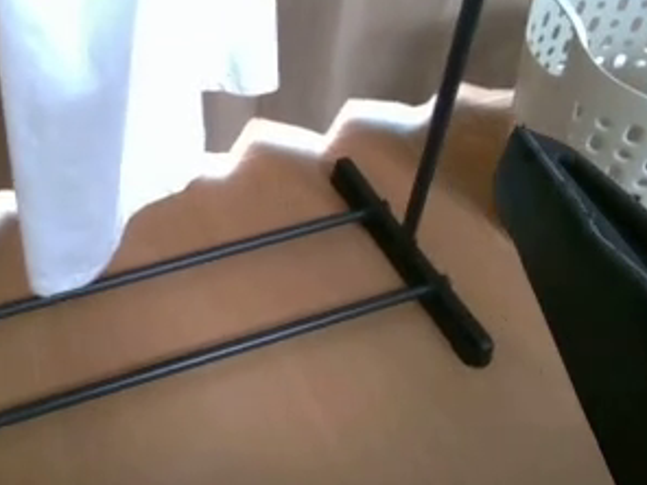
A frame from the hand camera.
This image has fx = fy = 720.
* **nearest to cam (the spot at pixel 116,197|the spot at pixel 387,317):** The spot at pixel 116,197
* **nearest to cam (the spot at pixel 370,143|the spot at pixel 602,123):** The spot at pixel 602,123
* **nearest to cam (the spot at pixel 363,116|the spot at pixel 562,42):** The spot at pixel 562,42
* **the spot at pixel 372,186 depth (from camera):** 124.0 centimeters
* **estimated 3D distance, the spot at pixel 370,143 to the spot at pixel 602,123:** 45.5 centimeters
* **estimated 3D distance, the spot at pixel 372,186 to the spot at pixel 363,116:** 17.7 centimeters
